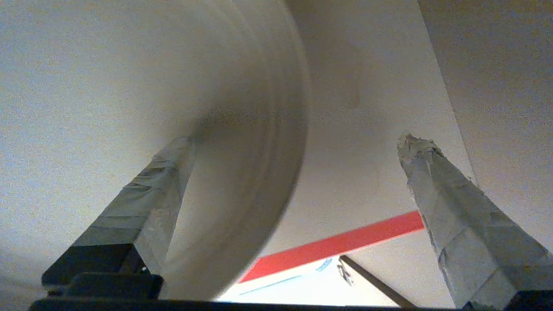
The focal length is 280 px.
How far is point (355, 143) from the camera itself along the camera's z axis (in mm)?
153

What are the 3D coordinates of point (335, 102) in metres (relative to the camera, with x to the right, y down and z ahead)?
(0.032, -0.030, 0.155)

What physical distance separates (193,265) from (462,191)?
109mm

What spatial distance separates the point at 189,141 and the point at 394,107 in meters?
0.112

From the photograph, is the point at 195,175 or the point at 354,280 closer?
the point at 195,175

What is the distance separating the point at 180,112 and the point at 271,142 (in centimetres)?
5.0

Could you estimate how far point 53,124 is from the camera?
137 millimetres

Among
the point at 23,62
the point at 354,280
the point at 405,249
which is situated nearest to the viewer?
the point at 23,62

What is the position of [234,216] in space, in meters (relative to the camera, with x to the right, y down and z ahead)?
(-0.021, 0.029, 0.136)

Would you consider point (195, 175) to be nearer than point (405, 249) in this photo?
Yes

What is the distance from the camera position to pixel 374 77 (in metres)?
0.159

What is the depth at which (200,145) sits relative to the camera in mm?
143

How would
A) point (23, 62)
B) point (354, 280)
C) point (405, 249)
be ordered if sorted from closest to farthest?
point (23, 62) → point (405, 249) → point (354, 280)

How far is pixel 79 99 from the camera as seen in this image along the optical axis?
0.459 feet

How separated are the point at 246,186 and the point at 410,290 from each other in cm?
20.9

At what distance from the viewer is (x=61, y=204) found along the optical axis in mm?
133

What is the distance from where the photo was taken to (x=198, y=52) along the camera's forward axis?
0.147m

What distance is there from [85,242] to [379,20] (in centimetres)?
17.4

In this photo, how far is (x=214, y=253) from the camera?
12.9 centimetres

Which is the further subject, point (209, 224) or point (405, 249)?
point (405, 249)

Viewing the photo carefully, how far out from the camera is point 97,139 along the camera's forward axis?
0.458 ft

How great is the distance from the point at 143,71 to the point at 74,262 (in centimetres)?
10.7

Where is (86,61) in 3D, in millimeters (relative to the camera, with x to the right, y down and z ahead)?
(-98, -49, 141)
